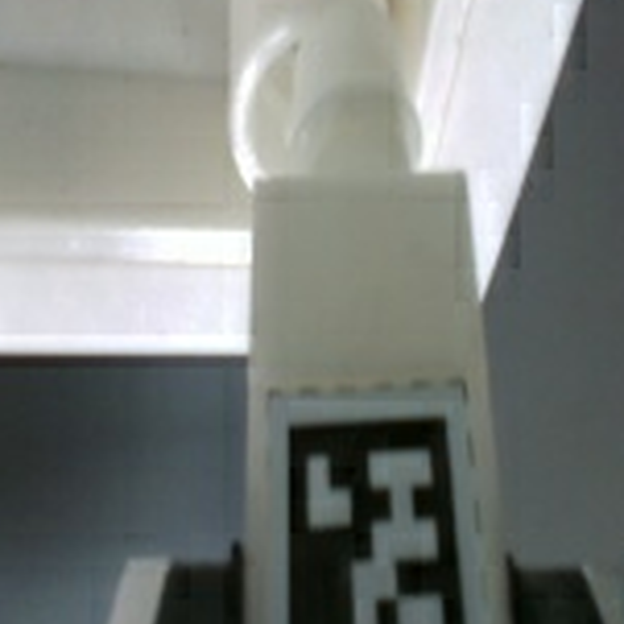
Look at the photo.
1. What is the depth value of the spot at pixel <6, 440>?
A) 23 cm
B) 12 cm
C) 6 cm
A
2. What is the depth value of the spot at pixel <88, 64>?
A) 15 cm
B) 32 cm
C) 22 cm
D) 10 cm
A
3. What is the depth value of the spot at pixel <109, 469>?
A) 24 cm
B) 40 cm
A
